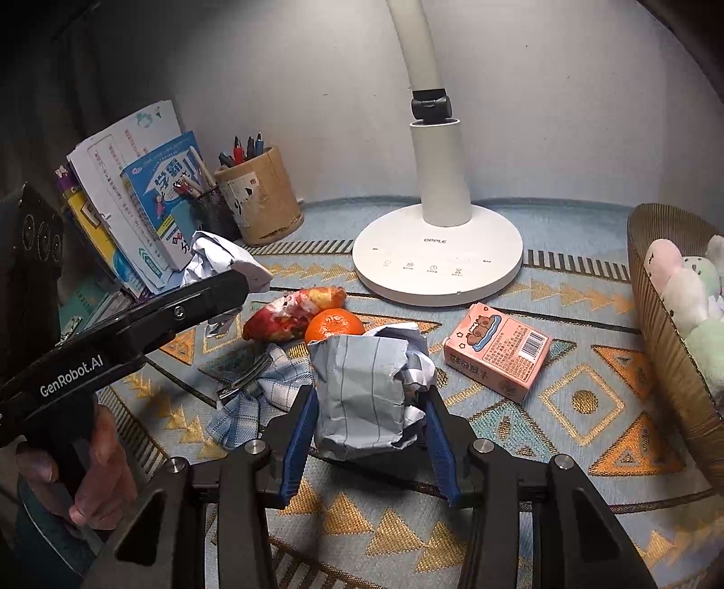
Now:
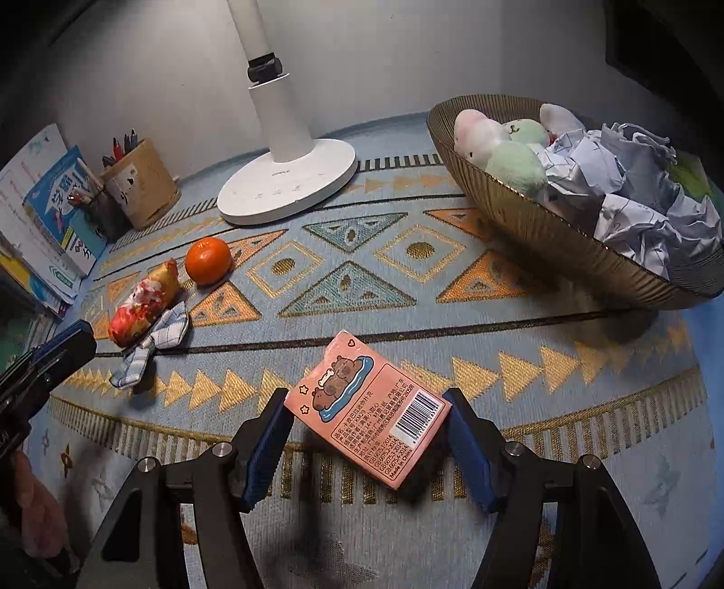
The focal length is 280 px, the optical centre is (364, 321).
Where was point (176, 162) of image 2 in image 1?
[302, 182]
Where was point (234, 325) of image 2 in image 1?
hidden
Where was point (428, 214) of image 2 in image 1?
[596, 351]
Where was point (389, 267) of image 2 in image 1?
[552, 419]
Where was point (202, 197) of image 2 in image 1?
[330, 234]
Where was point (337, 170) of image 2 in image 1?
[506, 263]
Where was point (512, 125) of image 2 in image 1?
[694, 263]
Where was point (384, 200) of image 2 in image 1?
[552, 316]
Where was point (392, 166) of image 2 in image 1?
[560, 267]
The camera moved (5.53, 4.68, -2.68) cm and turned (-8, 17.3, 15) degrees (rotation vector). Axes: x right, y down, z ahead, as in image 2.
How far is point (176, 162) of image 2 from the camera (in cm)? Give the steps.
Same point in image 1: (302, 182)
Lens distortion: too large to triangulate
Depth ~ 31.1 cm
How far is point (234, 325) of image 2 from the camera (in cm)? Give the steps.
Same point in image 1: hidden, so can't triangulate
Depth ~ 17.8 cm
